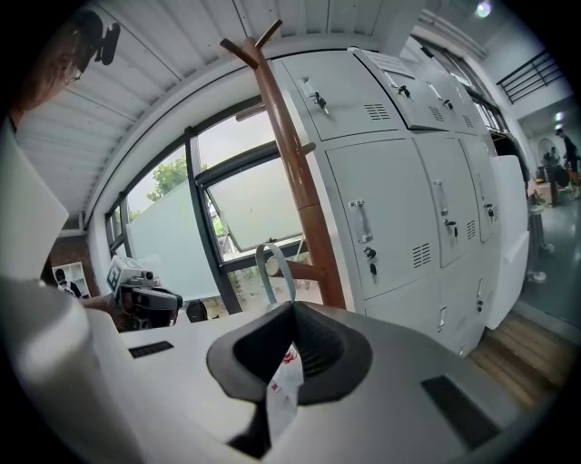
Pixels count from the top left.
So how far away from us is the spot at pixel column 246, row 211 in this picture, in mm?
Roughly 1282mm from the viewpoint.
Compared with the spot at pixel column 400, row 311, is the spot at pixel column 268, row 175 farther from the camera?
Yep.
What's the z-distance of the low peg at column 303, row 270 from the camera, in mm?
149mm from the camera.
